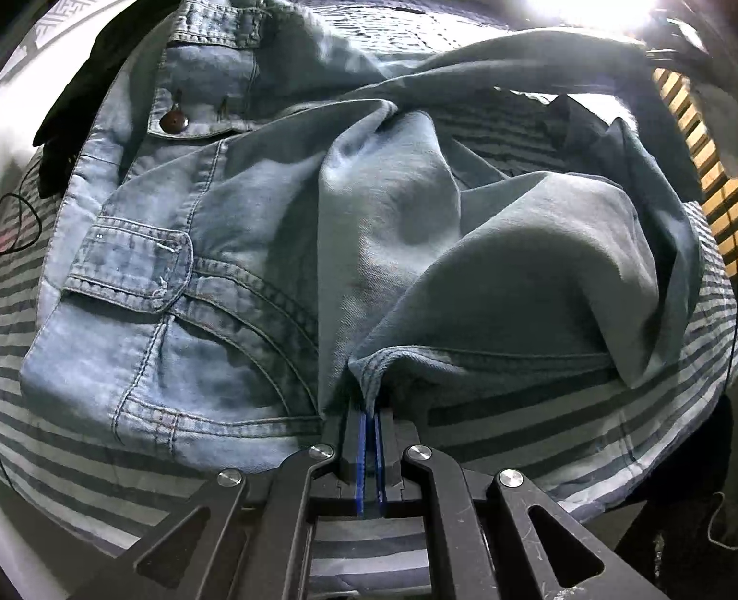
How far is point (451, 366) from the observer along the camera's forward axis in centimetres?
10.7

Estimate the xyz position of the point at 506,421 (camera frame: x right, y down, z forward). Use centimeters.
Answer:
(6.5, 5.6, 12.0)

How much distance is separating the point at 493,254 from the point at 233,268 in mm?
133

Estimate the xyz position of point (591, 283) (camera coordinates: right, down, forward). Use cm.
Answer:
(9.2, -0.8, 9.7)

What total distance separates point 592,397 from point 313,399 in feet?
0.488

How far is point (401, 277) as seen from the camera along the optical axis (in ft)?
0.403

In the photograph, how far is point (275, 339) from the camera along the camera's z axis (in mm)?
146

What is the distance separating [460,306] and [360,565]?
5.08 inches

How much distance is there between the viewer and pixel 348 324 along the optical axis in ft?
0.381

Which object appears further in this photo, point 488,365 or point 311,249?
point 311,249

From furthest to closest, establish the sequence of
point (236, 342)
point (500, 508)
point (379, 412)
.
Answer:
point (236, 342)
point (379, 412)
point (500, 508)

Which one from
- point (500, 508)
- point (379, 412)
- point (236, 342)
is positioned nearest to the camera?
point (500, 508)

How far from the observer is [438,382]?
4.33 inches

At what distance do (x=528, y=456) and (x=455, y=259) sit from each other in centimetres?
10.4

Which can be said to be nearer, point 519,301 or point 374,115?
point 519,301

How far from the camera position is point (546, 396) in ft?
0.400

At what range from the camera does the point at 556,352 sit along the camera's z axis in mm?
115

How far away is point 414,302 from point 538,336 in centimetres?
5.9

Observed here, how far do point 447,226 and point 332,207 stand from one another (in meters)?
0.060

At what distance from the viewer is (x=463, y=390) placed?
117 millimetres

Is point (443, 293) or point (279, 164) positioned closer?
point (443, 293)

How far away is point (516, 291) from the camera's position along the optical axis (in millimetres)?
104

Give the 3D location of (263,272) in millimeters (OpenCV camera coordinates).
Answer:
(-58, -15, 156)
